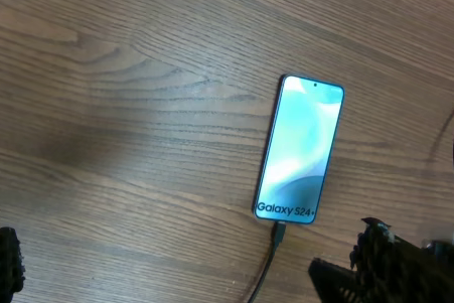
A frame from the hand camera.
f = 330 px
Ignoring sideways offset, the phone at (311, 99) is ahead of the fingertips along the approach axis by 254 mm.
The lateral offset of the phone at (311, 99) from the gripper fingertips is 140 mm to the right.
